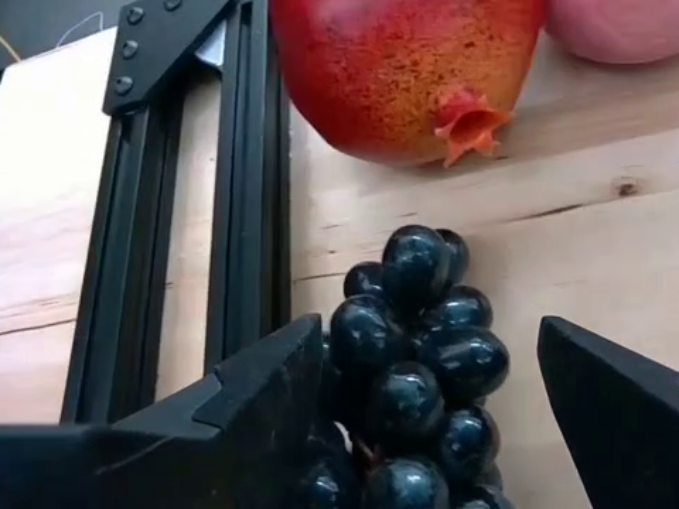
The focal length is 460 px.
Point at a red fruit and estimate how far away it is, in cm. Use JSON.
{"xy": [405, 69], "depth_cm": 11.4}
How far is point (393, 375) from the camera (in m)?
0.097
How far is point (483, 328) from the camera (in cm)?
11.1
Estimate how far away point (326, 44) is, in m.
0.116
